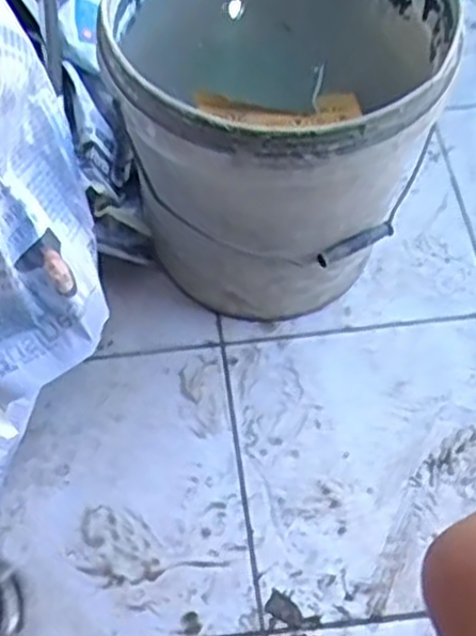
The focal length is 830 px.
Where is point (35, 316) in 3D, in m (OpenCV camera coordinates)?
(-0.148, -0.001, 0.598)

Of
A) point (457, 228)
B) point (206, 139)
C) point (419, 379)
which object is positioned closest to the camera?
point (206, 139)

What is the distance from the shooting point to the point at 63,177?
2.086 feet

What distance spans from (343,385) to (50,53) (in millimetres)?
515

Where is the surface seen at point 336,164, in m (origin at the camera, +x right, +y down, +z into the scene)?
(0.074, -0.115, 0.632)

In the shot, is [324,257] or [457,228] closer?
[324,257]

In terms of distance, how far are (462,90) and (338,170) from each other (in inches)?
18.46

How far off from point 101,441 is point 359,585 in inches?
11.09

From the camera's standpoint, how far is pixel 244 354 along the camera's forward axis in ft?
2.867

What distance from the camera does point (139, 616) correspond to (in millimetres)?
738

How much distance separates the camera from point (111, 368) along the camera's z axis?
33.72 inches

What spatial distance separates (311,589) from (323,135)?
408mm

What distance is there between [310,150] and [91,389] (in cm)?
36.0

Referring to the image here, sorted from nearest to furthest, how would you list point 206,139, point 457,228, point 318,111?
point 206,139 < point 318,111 < point 457,228

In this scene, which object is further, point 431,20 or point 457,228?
point 457,228

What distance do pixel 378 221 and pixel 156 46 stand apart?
0.873 ft

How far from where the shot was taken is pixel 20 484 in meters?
0.793

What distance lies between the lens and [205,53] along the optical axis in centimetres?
81.5

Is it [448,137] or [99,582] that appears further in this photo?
[448,137]

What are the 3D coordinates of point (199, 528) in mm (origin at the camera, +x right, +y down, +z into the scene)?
(-37, 200, 779)

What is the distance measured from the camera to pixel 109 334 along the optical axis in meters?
0.875

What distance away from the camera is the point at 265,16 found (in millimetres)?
819

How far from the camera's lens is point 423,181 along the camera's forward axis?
0.975 m
